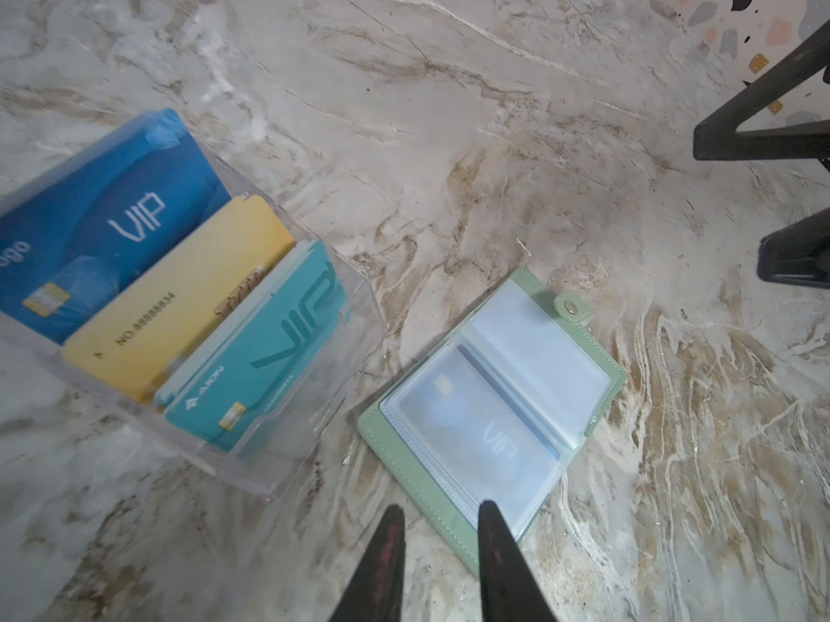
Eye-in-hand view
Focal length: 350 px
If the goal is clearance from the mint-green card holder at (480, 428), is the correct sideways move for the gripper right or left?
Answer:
left
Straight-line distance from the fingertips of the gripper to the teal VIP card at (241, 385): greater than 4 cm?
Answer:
yep
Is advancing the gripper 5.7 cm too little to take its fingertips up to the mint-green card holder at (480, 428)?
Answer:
yep
